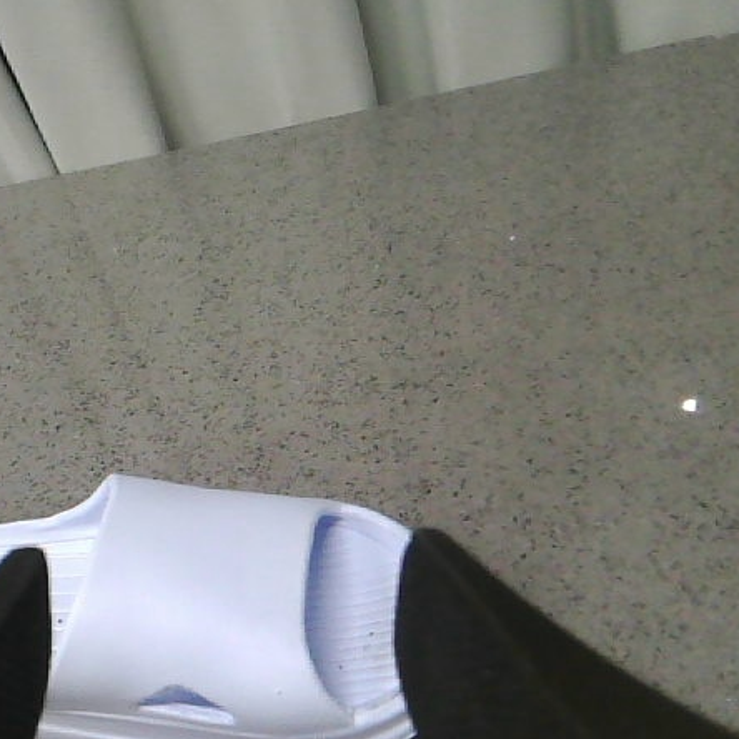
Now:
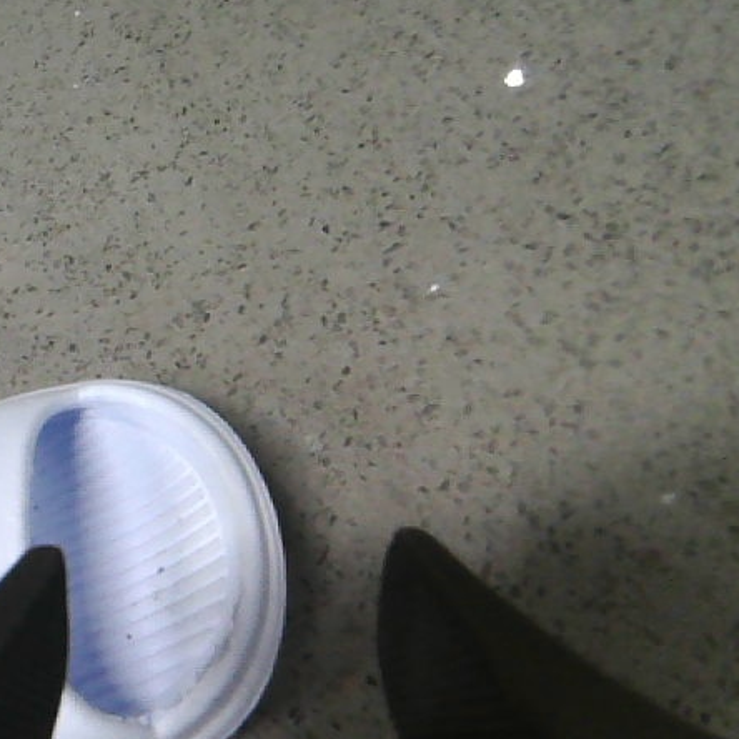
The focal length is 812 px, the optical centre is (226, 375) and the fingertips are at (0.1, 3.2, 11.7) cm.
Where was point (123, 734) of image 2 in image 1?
[336, 713]
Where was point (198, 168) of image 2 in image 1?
[444, 393]
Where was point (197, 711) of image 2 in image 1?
[384, 719]
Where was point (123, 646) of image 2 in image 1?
[337, 672]
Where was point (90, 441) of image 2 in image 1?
[338, 541]
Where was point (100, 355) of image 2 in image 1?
[345, 492]
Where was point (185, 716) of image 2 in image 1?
[376, 719]
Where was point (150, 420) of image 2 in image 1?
[387, 538]
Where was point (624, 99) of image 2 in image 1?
out of view
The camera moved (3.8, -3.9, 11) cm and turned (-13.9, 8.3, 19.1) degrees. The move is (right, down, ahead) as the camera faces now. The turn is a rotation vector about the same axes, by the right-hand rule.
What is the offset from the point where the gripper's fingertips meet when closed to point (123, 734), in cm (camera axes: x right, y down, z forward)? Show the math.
Match in image 1: (336, 713)
Lens distortion: small
Corrected for the turn = (336, 713) rotated by (13.9, -8.3, -19.1) degrees = (281, 468)
Parallax in y = 468 − 734 = -266 px
Pixels from centre = 468 − 375 = 93 px
Depth = (focal length × move down − pixels from centre × move ahead) ÷ parallax = (812 × (-3.9) − 93 × 11) ÷ (-266) = (-3166.8 − 1023) ÷ (-266) = -4189.8 ÷ (-266) = 15.8 cm
Right of the camera = (x − centre x) × depth ÷ focal length = (123 − 226) × 15.8 ÷ 812 = -2.0 cm
Down from the camera = (y − centre y) × depth ÷ focal length = (734 − 375) × 15.8 ÷ 812 = 7.0 cm
From the fingertips = (right, down, depth) − fingertips = (-2.0, 7.0, 15.8) − (0.1, 3.2, 11.7) = (-2.1, 3.8, 4.1) cm
Would closing now pinch that exact spot? no
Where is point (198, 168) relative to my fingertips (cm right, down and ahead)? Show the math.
Match in image 1: (444, 393)
Lens distortion: small
Corrected for the turn = (444, 393) rotated by (13.9, -8.3, -19.1) degrees = (290, 144)
Parallax in x = 290 − 198 = 92 px
Pixels from centre = 290 − 226 = 64 px
Depth = (focal length × move right − pixels from centre × move ahead) ÷ parallax = (812 × 3.8 − 64 × 11) ÷ 92 = (3085.6 − 704) ÷ 92 = 2381.6 ÷ 92 = 25.9 cm
Right of the camera = (x − centre x) × depth ÷ focal length = (198 − 226) × 25.9 ÷ 812 = -0.9 cm
Down from the camera = (y − centre y) × depth ÷ focal length = (168 − 375) × 25.9 ÷ 812 = -6.6 cm
From the fingertips = (right, down, depth) − fingertips = (-0.9, -6.6, 25.9) − (0.1, 3.2, 11.7) = (-1.0, -9.8, 14.2) cm
Would closing now pinch that exact spot? no
